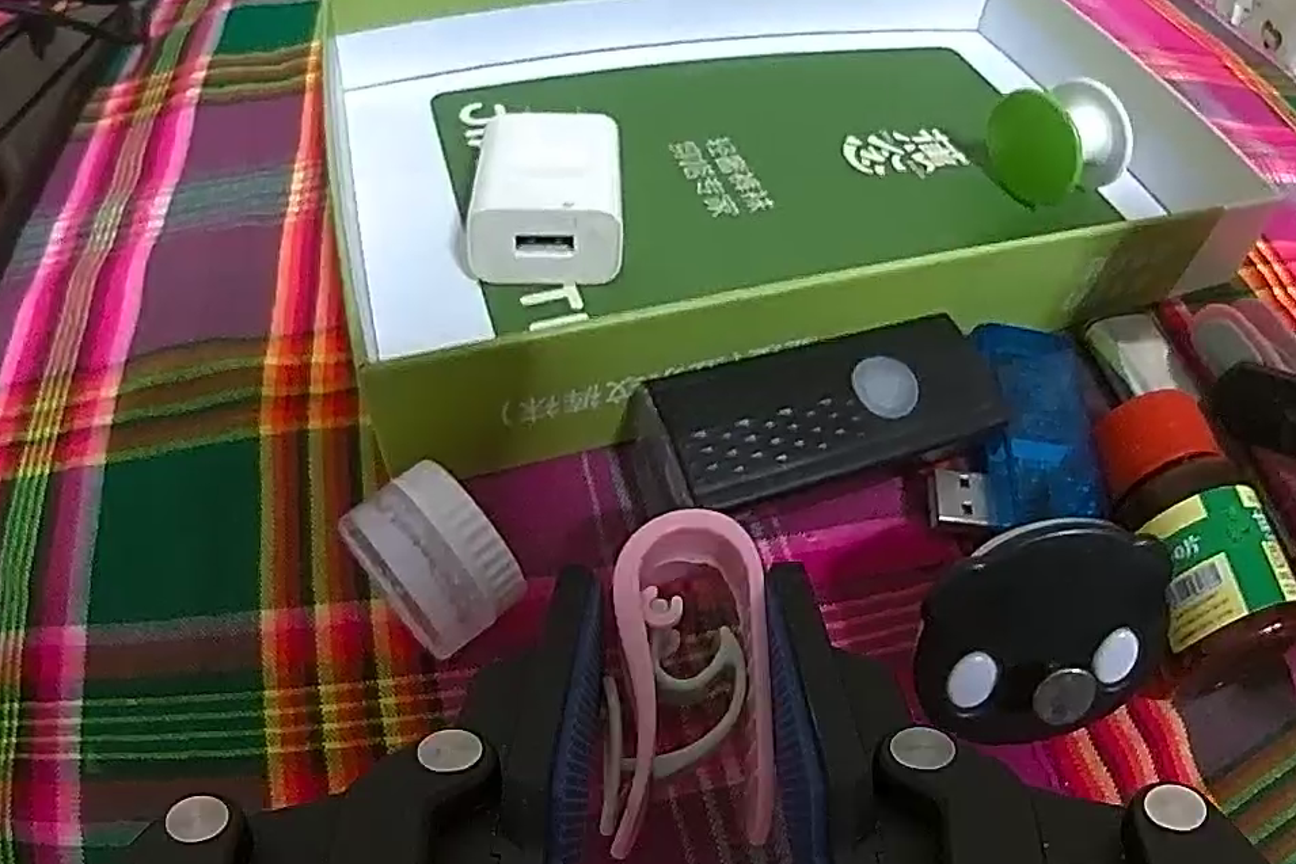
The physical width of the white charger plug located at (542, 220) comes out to 3 centimetres.
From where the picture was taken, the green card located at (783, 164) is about 22 centimetres away.
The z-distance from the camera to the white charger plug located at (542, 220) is 17 centimetres.
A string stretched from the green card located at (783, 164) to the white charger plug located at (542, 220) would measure 8 centimetres.
